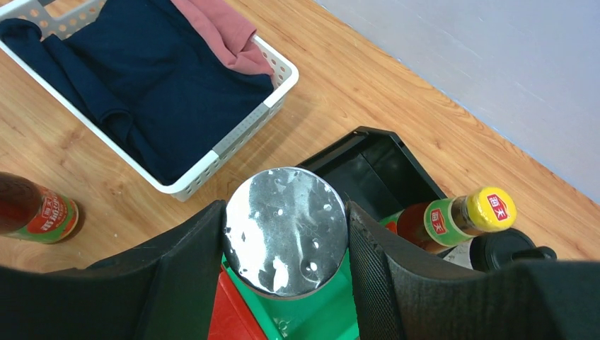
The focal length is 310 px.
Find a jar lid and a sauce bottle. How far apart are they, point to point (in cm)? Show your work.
Jar lid: pixel (286, 226), depth ≈ 13.2 cm
Sauce bottle: pixel (438, 223), depth ≈ 25.7 cm
Difference in the image plane ≈ 12.6 cm
Depth difference = 25.7 − 13.2 = 12.5 cm
Total distance = √(difference in the image plane² + depth difference²) = √(12.6² + 12.5²) = 17.7 cm
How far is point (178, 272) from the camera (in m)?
0.090
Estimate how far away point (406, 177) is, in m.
0.374
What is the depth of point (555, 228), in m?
0.440
